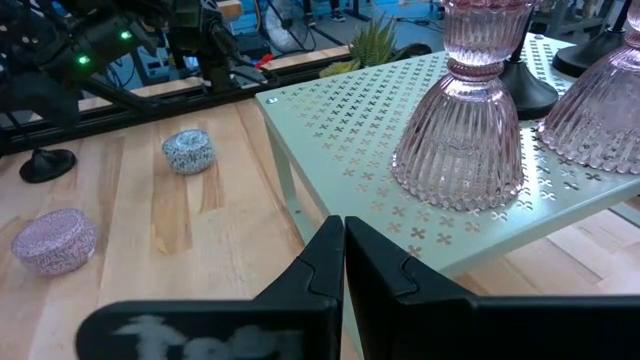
**Question:** How far is it from pixel (309, 160) over to pixel (591, 50) (centimeters)? Roughly is fine.
**Answer:** 29 centimetres

**Question:** How far away from the viewer does pixel (511, 275) sit (centimeters)? Roughly is fine.
**Answer:** 28 centimetres

**Question:** Could you estimate how far pixel (309, 160) is from the camera (centimeters)? Roughly is fine.
**Answer:** 20 centimetres

